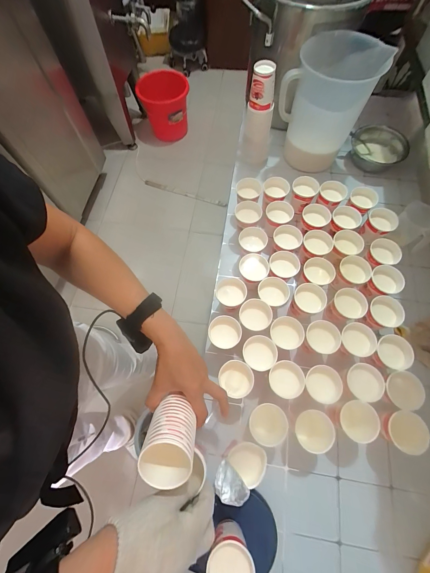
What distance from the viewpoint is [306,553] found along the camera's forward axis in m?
0.45

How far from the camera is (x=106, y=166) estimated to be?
1.88 metres

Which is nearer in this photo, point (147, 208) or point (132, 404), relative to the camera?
point (132, 404)

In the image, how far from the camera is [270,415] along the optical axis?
19.97 inches

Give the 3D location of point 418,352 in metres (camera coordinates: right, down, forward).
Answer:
(0.470, 0.152, 0.578)

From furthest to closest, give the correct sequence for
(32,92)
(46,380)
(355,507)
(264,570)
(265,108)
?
(32,92), (265,108), (355,507), (264,570), (46,380)

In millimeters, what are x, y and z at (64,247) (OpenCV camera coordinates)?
(-220, -56, 363)

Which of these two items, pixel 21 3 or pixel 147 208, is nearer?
pixel 21 3

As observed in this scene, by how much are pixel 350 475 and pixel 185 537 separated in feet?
1.18

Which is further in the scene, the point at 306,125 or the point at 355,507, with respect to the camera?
the point at 306,125

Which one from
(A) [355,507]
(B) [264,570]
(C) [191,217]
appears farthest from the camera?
(C) [191,217]

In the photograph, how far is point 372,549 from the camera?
451 millimetres

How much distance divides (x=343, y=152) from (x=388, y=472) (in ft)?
2.88

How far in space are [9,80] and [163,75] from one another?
968 millimetres

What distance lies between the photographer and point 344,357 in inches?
21.86

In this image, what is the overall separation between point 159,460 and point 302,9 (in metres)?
0.95

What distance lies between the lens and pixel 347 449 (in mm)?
498

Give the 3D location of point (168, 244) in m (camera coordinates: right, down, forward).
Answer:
(-0.347, -0.313, 1.875)

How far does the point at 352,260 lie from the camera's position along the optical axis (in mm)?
581

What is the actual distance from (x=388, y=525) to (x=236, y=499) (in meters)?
0.32

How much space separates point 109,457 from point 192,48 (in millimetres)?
2793

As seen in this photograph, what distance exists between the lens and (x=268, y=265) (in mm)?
572

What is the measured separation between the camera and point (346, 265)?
589 millimetres
